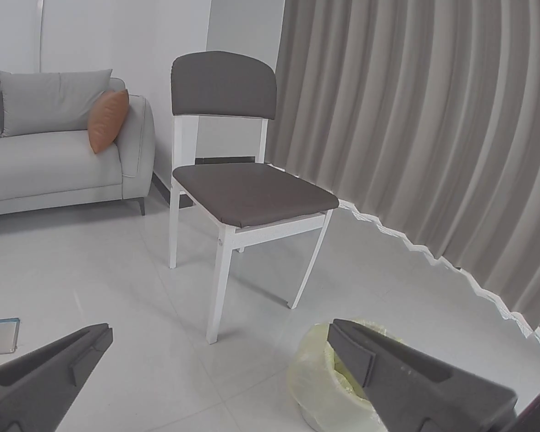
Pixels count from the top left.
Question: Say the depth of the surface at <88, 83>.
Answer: about 103.3 centimeters

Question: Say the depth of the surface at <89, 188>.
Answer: about 90.1 centimeters

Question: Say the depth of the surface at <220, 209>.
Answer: about 48.7 centimeters

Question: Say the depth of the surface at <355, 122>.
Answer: about 173.1 centimeters

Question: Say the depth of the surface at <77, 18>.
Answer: about 94.6 centimeters

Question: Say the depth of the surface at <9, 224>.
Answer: about 76.0 centimeters

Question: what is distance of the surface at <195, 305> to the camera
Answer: about 76.4 centimeters

